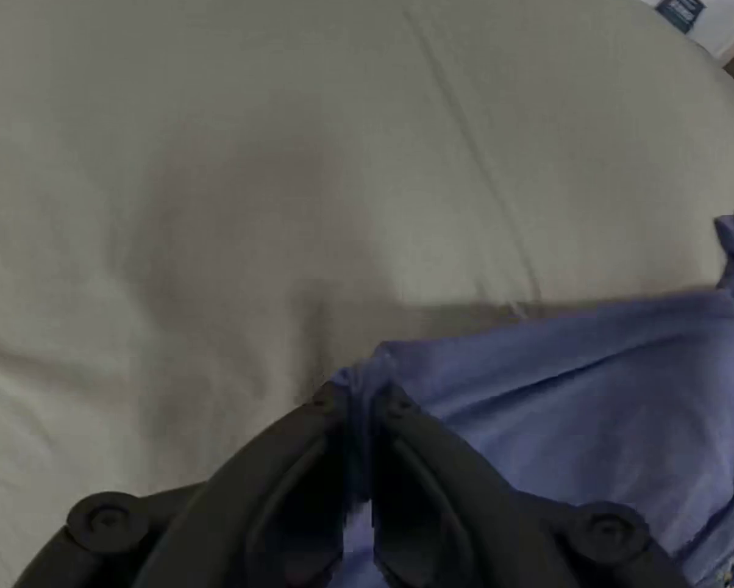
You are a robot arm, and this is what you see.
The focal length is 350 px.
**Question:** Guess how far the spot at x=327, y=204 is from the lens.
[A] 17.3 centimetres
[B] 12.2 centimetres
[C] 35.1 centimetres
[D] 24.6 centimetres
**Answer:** [A]

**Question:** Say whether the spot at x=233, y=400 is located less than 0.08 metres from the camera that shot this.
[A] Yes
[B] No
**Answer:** [B]

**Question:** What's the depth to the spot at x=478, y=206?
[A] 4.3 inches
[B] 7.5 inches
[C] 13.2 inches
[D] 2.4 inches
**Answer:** [B]

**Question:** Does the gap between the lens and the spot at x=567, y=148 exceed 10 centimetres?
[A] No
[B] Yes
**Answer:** [B]

